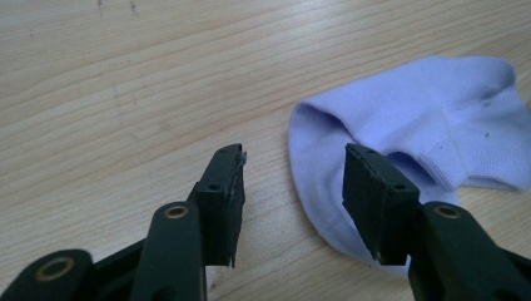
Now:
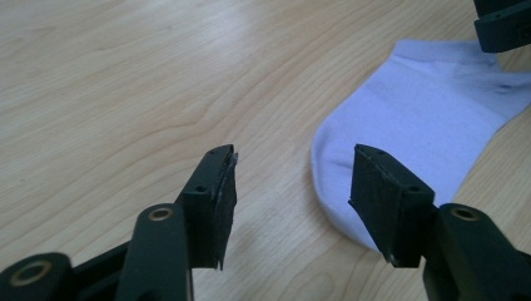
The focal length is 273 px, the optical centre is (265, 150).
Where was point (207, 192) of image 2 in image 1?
on the gripper
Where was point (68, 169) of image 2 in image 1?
out of view
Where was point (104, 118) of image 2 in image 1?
out of view
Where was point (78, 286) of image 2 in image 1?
on the gripper
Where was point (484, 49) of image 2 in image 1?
moved
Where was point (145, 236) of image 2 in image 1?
on the gripper
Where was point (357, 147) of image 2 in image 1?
on the gripper
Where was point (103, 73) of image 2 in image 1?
out of view
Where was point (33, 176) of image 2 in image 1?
out of view
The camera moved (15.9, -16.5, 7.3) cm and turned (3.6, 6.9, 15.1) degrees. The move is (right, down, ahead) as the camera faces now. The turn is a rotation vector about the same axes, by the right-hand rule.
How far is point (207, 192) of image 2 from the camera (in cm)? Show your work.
In image 1: it moves with the camera, so can't triangulate
Depth ≈ 7.2 cm
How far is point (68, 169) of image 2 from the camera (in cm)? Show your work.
In image 1: out of view, so can't triangulate
Depth ≈ 15.8 cm
